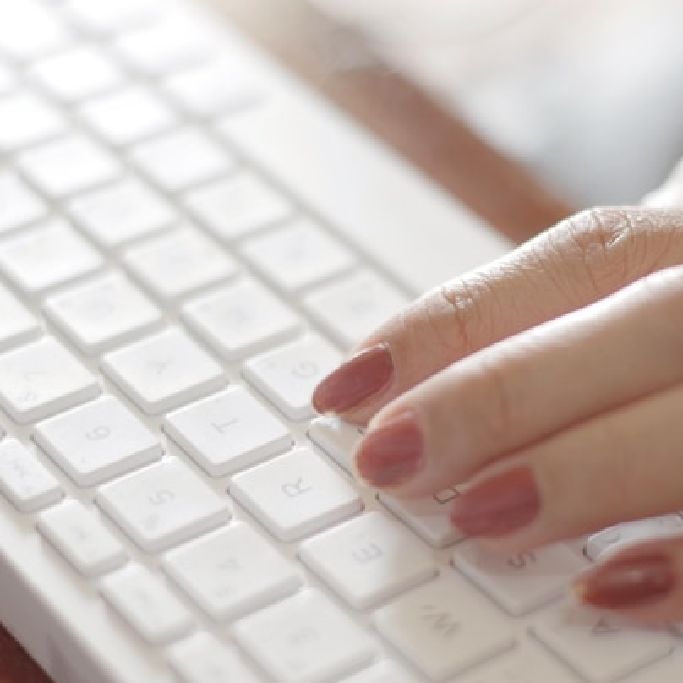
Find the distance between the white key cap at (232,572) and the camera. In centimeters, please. 30.2
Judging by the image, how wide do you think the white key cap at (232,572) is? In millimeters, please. 18
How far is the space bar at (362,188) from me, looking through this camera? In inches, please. 14.9
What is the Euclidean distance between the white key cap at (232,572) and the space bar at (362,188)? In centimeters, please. 9.5
